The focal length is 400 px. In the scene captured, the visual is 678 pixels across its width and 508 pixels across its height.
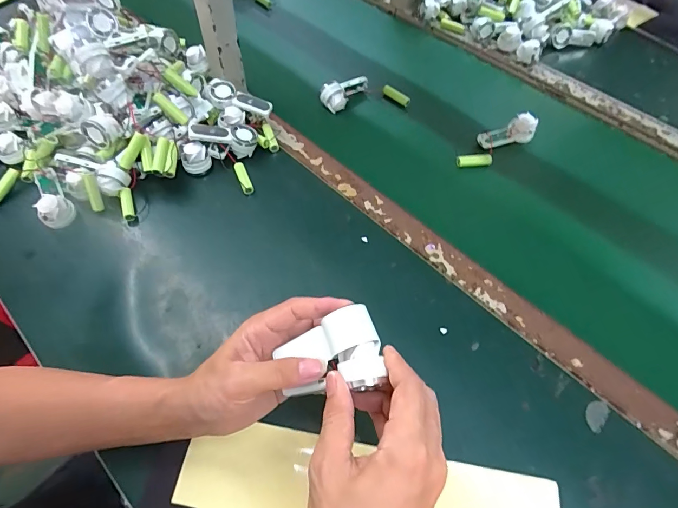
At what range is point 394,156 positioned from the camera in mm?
689

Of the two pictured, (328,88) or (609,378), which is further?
(328,88)

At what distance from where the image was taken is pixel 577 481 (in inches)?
15.06

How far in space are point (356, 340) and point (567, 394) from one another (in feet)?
0.91

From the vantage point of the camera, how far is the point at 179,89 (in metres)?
0.57

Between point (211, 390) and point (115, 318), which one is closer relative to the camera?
point (211, 390)

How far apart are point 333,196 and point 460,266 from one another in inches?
7.74

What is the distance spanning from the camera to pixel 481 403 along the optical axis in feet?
1.37

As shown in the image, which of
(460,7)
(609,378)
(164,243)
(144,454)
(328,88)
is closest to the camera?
(144,454)

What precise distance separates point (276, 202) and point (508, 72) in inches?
20.58

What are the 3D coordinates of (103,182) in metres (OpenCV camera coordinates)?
(-0.315, -0.096, 0.525)

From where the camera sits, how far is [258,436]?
1.258 feet

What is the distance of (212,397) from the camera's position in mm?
294

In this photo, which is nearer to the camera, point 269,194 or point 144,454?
point 144,454

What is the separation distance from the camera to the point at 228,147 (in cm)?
57.4

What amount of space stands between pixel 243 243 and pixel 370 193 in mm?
188

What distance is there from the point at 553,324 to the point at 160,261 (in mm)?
476

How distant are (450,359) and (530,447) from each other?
0.11 metres

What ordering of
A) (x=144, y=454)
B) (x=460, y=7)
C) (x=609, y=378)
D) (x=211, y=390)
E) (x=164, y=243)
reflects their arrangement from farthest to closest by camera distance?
(x=460, y=7), (x=164, y=243), (x=609, y=378), (x=144, y=454), (x=211, y=390)

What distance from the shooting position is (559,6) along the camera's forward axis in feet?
2.44

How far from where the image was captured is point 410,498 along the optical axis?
8.89 inches

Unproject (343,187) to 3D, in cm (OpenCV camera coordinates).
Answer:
(0.6, -9.6, 57.1)

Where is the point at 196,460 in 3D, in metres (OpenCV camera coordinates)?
(-0.135, 0.195, 0.372)
